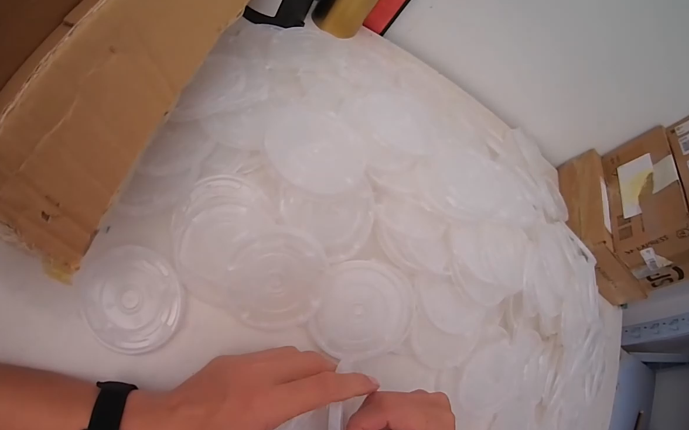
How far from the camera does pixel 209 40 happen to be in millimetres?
228

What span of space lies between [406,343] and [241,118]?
259 millimetres

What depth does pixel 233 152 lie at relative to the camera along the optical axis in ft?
0.961

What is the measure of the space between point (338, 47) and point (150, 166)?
267 mm

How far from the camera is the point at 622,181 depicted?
1.581 ft

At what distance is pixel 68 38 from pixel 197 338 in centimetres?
23.4

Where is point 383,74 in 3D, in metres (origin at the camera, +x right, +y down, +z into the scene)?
(0.049, -0.168, 0.409)

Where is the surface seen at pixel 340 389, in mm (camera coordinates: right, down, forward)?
(0, 108, 206)

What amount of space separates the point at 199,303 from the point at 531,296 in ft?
1.109

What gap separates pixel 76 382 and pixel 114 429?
0.143 feet

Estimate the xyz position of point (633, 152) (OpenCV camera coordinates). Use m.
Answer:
(0.518, -0.120, 0.483)

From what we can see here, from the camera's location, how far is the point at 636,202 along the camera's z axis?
1.451 ft

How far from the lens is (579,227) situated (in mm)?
508

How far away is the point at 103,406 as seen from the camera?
0.575 feet

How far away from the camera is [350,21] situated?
44.2cm

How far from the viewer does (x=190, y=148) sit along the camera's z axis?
272 mm

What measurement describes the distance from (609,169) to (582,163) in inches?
2.17

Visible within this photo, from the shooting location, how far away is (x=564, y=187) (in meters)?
0.576
